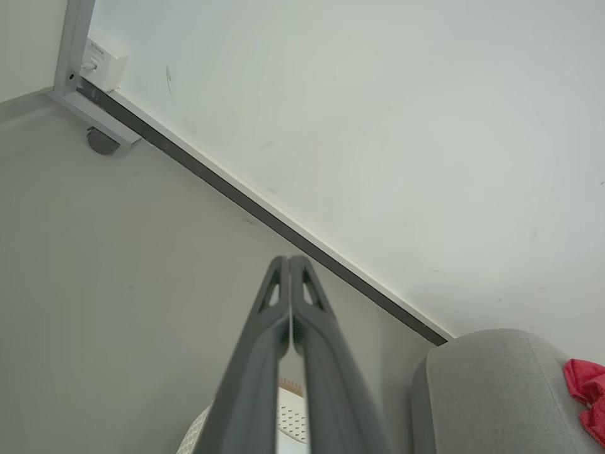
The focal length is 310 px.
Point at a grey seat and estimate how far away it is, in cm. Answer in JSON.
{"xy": [493, 405], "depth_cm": 53.0}
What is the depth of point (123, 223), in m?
0.605
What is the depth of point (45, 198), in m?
0.538
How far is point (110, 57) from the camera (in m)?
0.637
